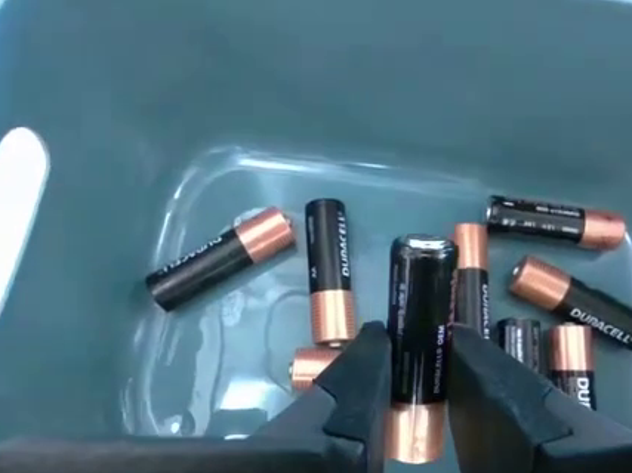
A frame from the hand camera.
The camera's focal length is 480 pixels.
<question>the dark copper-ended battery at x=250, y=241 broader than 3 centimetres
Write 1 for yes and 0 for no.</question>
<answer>0</answer>
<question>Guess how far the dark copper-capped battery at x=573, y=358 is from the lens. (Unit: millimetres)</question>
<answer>Around 153 millimetres.</answer>
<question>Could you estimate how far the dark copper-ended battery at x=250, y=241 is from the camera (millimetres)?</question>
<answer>Around 157 millimetres.</answer>
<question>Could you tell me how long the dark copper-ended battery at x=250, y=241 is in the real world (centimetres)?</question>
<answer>Around 4.9 centimetres.</answer>
